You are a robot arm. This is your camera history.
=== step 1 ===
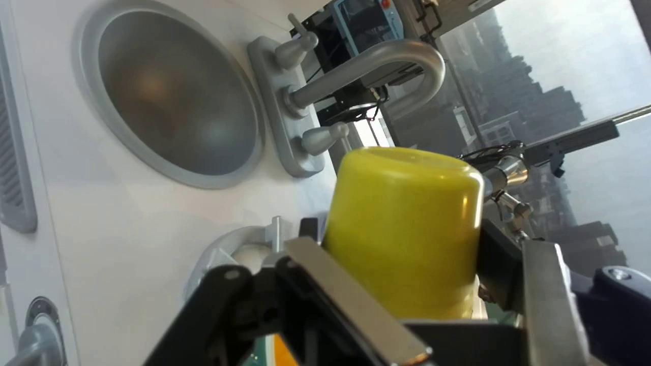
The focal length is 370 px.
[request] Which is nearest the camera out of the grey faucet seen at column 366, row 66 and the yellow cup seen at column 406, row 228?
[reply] yellow cup
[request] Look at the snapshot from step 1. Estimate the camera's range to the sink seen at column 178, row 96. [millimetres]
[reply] 309
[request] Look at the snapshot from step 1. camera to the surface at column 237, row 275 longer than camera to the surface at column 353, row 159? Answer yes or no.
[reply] no
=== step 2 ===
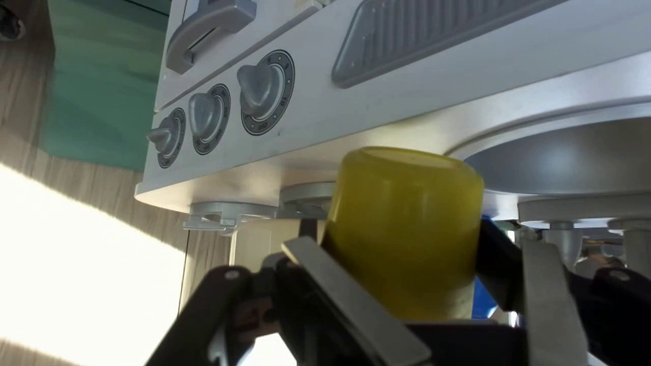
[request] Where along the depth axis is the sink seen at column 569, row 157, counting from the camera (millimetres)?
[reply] 235
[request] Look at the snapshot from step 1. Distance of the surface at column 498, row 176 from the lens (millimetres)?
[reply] 1417
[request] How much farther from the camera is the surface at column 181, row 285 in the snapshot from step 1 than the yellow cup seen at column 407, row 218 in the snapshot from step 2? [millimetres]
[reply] 118
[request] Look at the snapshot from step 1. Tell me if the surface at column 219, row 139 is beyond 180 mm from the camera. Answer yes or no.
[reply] yes
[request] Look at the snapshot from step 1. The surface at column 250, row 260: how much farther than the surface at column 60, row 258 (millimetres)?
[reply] 88
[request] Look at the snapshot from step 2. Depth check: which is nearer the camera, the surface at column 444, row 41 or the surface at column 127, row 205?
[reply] surface at column 444, row 41
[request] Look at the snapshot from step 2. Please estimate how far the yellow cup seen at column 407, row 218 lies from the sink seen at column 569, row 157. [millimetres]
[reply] 174
